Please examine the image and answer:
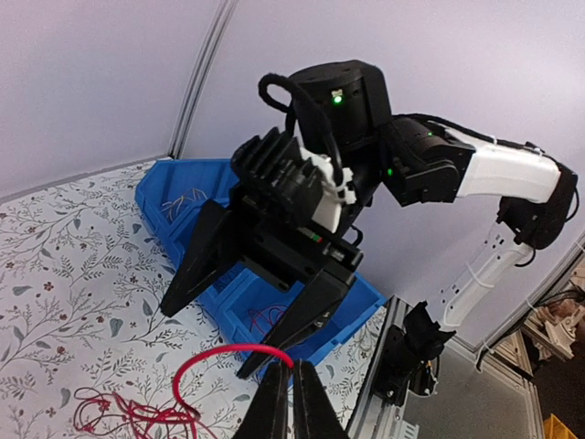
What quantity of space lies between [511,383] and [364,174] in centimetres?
81.3

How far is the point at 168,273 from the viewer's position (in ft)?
1.648

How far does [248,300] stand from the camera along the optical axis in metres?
0.455

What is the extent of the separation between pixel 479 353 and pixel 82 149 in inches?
42.56

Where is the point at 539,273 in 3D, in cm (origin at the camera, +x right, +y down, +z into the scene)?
(57.7, 13.5, 55.2)

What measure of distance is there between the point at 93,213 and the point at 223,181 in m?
0.305

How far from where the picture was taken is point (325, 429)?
57mm

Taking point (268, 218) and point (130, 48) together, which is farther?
point (130, 48)

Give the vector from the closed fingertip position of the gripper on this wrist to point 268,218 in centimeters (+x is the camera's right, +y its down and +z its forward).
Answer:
(-1.4, -5.0, 10.5)

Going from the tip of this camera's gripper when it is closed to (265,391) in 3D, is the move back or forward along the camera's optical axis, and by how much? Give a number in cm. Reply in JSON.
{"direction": "back", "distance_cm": 2.0}

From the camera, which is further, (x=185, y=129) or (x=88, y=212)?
(x=185, y=129)

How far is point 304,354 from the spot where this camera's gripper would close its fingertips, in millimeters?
430

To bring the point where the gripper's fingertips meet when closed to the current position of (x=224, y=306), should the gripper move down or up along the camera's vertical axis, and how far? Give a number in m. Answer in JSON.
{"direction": "down", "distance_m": 0.078}

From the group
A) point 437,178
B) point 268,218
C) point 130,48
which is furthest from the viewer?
point 130,48

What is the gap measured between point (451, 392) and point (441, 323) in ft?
0.780

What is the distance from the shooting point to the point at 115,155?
2.247 feet

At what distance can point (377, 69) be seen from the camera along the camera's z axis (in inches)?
8.20

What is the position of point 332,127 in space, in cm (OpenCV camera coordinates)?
(3.1, -6.3, 21.7)

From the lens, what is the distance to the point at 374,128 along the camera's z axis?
233 mm

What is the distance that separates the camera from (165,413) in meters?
0.310

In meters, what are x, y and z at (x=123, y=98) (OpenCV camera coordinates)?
(-0.376, -0.265, 0.606)

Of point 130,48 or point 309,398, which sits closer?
point 309,398

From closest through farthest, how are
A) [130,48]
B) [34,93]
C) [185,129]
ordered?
[34,93] < [130,48] < [185,129]

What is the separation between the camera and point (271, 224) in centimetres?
19.7

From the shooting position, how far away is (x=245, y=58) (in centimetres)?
71.5

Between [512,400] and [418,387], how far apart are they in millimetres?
355

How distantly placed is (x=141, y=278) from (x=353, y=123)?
0.417 metres
